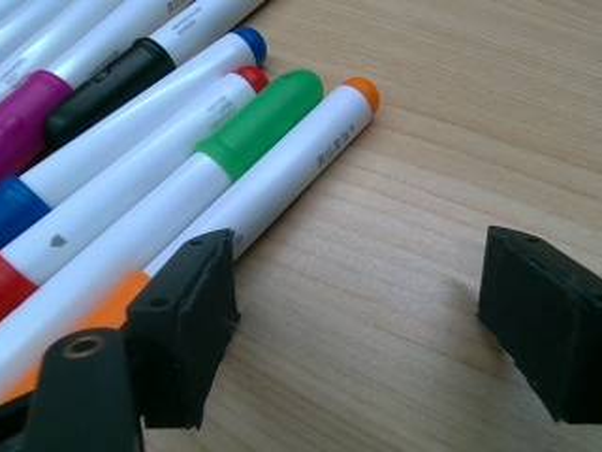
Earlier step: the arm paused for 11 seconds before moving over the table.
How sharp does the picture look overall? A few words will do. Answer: Slightly soft and grainy
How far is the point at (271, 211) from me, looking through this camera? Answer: 0.114 m
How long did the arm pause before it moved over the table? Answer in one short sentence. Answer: The arm paused for 11 seconds.
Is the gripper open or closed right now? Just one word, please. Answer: Open
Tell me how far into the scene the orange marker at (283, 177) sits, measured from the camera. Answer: 0.114 m
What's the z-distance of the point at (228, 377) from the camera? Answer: 0.100 m
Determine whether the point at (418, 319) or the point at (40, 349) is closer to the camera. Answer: the point at (40, 349)
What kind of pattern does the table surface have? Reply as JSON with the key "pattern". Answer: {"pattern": "wood grain"}
